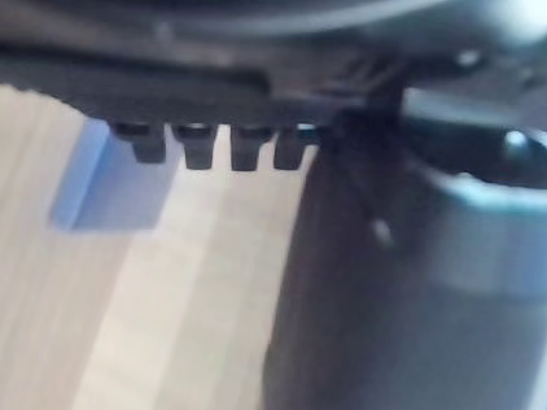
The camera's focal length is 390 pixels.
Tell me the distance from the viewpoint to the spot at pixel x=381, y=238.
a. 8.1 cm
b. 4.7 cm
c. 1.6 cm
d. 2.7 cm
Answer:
b
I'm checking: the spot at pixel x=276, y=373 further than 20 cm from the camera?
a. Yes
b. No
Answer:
b
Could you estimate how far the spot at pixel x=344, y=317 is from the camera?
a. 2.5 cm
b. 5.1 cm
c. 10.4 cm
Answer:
b
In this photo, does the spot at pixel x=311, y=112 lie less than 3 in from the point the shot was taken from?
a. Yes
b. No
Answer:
a
